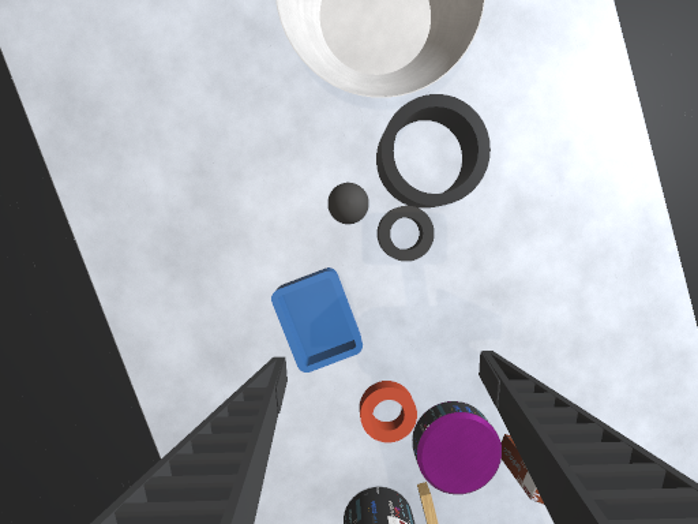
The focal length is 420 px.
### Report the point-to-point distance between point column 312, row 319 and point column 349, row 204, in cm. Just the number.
12.5

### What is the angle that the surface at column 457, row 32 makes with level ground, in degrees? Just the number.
54

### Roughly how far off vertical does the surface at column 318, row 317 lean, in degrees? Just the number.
90

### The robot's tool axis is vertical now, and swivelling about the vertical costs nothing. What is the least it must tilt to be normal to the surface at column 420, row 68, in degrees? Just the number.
51

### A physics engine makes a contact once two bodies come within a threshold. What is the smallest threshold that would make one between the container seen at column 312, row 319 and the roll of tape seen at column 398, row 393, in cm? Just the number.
4.7

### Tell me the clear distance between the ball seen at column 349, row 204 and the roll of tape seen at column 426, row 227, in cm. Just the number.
1.7

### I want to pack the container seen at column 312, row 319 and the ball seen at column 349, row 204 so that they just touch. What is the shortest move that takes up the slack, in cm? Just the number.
4.6

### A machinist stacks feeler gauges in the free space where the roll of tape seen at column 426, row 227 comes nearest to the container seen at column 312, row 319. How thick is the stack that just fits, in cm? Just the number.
5.1

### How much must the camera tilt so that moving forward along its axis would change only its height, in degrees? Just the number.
5

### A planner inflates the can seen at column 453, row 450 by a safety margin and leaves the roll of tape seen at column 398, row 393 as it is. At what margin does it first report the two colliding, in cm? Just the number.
0.6

